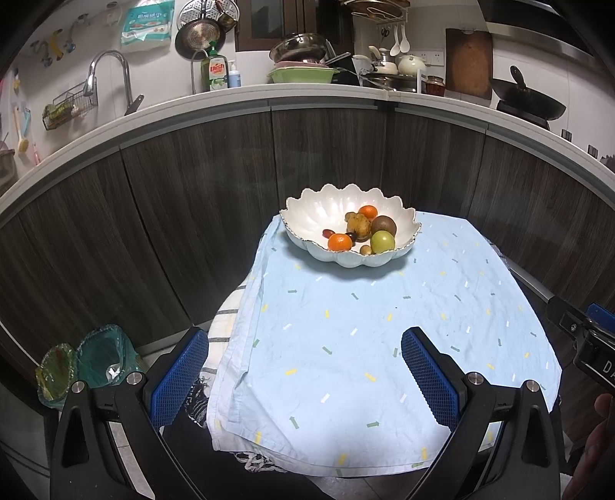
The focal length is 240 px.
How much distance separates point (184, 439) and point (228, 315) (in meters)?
0.206

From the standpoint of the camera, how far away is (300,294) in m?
0.383

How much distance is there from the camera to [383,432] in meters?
0.204

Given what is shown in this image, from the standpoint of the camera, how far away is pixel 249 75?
0.815 meters

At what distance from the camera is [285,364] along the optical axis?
284 mm

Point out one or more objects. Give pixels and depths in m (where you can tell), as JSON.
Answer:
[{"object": "knobbly yellow-brown fruit", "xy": [358, 226], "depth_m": 0.466}, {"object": "light blue cloth", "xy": [346, 327], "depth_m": 0.330}, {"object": "white scalloped bowl", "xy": [319, 215], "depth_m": 0.550}, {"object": "tap", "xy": [125, 72]}, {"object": "brown round fruit", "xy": [383, 224], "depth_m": 0.452}]

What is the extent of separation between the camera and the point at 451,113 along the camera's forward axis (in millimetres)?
485

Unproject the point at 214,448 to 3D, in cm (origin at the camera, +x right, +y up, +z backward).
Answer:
(-9.8, -20.3, -18.3)

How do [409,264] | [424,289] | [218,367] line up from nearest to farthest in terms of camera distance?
[218,367] < [424,289] < [409,264]

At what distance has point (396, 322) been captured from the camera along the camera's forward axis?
0.332 metres

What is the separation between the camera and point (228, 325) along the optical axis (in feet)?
1.106

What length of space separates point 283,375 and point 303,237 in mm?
294

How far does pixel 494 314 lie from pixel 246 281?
17.91 inches

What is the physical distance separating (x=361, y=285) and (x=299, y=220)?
0.206 metres

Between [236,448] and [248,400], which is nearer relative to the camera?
[236,448]

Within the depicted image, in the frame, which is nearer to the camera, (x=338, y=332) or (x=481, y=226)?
(x=338, y=332)

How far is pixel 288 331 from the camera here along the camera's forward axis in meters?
0.326

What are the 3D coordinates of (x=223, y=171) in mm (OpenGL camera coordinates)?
(-212, 235, -558)
